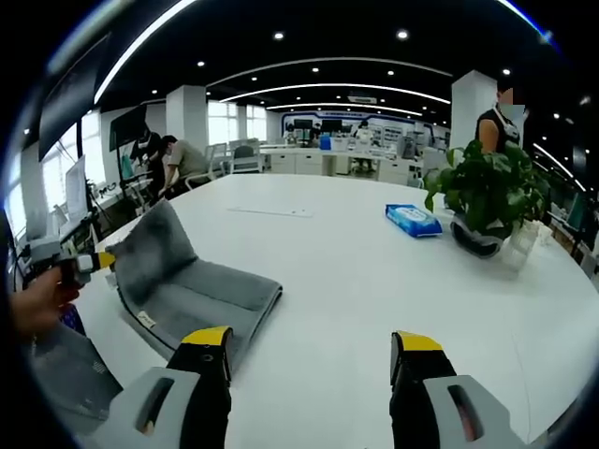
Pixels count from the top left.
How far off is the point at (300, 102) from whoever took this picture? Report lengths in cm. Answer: 514.8 cm
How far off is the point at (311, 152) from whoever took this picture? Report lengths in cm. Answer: 248.8 cm
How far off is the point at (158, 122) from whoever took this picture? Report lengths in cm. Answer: 264.3 cm
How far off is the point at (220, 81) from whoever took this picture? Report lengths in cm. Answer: 284.3 cm
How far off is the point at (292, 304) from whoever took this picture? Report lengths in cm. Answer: 27.9 cm
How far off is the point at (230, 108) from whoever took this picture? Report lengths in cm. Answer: 433.1 cm
